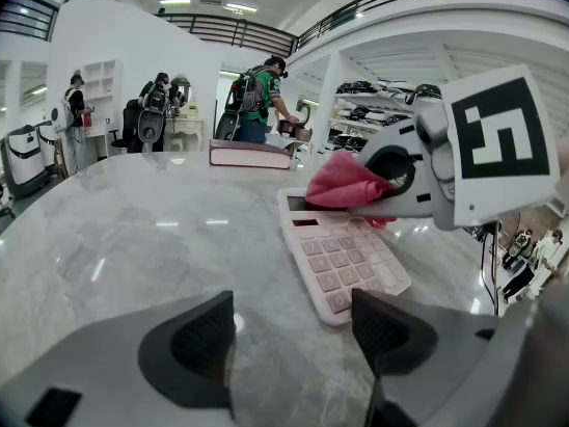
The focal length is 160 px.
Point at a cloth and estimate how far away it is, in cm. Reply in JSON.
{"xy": [347, 184], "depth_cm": 15.7}
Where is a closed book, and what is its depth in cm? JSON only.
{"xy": [252, 154], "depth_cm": 38.2}
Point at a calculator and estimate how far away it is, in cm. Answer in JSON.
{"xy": [347, 259], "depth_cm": 14.1}
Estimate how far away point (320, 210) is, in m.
0.187
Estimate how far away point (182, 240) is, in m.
0.138
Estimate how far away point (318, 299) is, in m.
0.106
